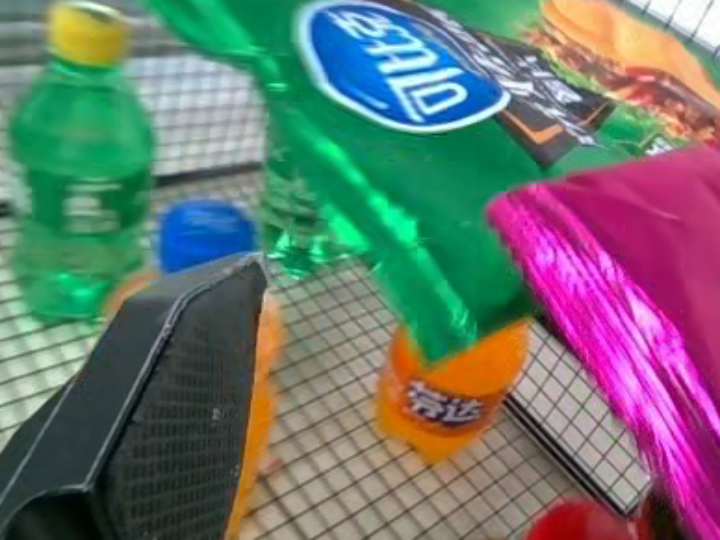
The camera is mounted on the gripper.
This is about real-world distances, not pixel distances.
The spot at (709, 205) and the spot at (4, 372) sit about 341 mm from each other.
The spot at (516, 500) lies at roughly 386 mm from the camera.
Along the camera's viewing axis, the spot at (264, 62) is 150 mm out.
The estimated distance from the spot at (681, 407) to the spot at (355, 17) is 118 mm.
Behind the spot at (709, 205), at a greater camera distance, sits the spot at (479, 115), by 31 mm.
Between the spot at (4, 372) and the spot at (355, 17), the one that comes first in depth is the spot at (355, 17).
distance from the spot at (516, 500) to the spot at (264, 62) is roughly 307 mm
